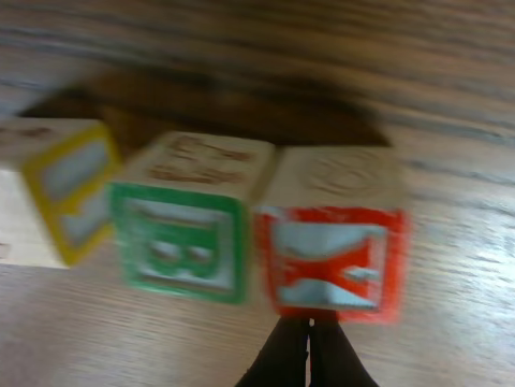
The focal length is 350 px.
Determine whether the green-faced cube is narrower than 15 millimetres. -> no
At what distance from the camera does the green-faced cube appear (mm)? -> 69 millimetres
